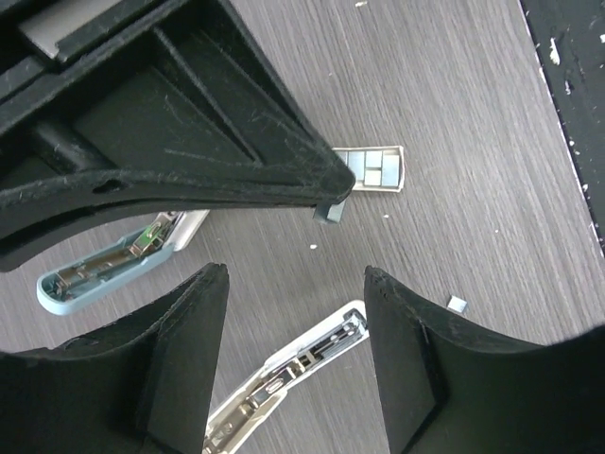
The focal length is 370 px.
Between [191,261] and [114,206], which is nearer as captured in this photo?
[114,206]

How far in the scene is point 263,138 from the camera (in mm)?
122

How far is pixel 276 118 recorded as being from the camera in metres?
0.12

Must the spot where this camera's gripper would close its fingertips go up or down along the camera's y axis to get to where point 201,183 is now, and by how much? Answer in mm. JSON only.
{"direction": "up", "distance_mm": 31}

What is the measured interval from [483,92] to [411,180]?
77mm

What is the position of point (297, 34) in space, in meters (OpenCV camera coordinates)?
(-0.005, -0.152, 0.288)

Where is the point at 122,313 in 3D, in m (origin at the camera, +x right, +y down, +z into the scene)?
(-0.175, 0.082, 0.356)

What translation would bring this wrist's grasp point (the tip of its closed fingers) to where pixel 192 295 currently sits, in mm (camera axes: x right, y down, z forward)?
(-29, 1, -42)

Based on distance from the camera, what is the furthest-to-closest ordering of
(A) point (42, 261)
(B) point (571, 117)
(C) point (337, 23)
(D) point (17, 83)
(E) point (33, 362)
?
(A) point (42, 261) → (C) point (337, 23) → (B) point (571, 117) → (D) point (17, 83) → (E) point (33, 362)

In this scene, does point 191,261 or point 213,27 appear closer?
point 213,27

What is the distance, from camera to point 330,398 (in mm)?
307

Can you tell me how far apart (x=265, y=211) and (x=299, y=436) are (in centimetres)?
19.6

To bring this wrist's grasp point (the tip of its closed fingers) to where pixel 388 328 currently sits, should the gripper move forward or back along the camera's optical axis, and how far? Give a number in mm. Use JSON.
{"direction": "back", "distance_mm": 39}

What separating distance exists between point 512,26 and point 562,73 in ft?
0.15

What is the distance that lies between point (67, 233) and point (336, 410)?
10.26 inches

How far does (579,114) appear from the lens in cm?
24.3

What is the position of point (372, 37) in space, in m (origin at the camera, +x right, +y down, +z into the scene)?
(0.051, -0.142, 0.273)

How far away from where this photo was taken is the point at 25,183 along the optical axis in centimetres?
9.2

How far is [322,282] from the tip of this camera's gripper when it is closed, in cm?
15.4

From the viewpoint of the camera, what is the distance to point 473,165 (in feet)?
0.86

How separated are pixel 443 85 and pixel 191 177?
22.3 cm

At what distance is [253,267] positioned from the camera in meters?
0.32

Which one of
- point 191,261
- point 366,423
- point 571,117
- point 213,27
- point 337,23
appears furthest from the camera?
point 191,261

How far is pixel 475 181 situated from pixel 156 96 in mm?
226

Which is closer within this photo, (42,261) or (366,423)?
(366,423)

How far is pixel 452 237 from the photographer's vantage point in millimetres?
271

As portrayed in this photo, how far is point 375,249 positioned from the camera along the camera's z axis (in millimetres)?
287
